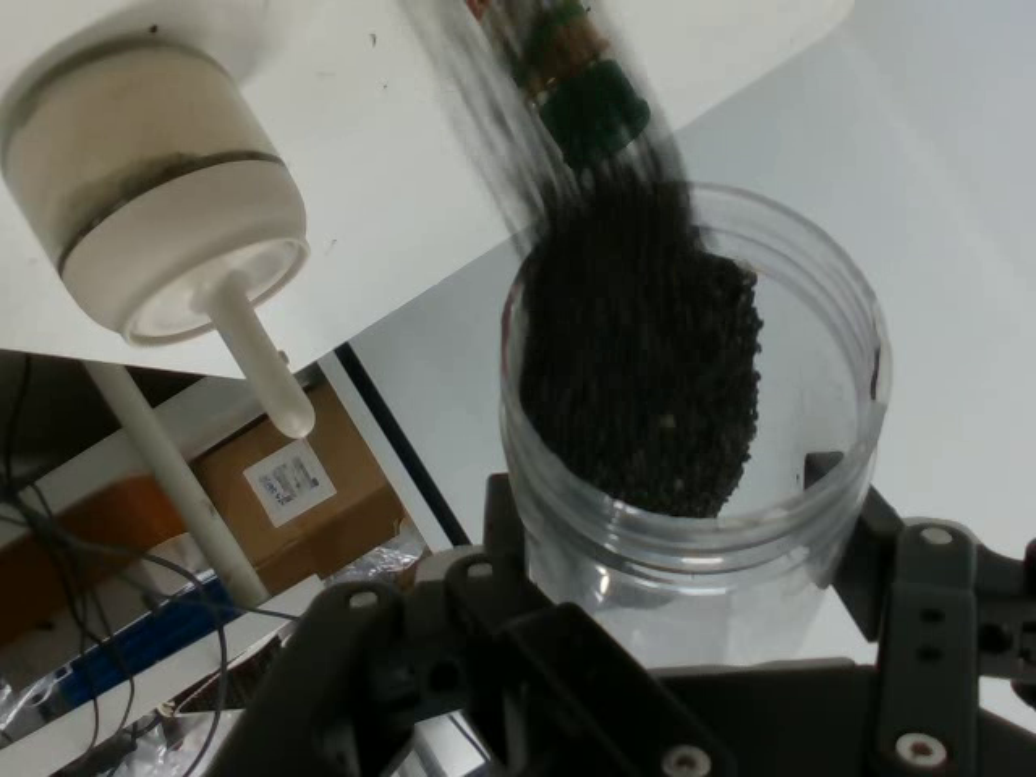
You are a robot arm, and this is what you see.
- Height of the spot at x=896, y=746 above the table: 8.9 inches
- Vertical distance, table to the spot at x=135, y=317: 3.1 inches
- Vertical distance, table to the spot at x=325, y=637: 7.5 inches
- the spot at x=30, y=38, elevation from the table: 0.0 inches
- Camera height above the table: 7.3 inches
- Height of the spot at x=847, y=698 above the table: 8.9 inches
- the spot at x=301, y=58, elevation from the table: 0.0 inches
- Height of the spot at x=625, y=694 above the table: 8.3 inches
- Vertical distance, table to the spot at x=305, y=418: 5.2 inches
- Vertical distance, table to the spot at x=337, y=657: 7.6 inches
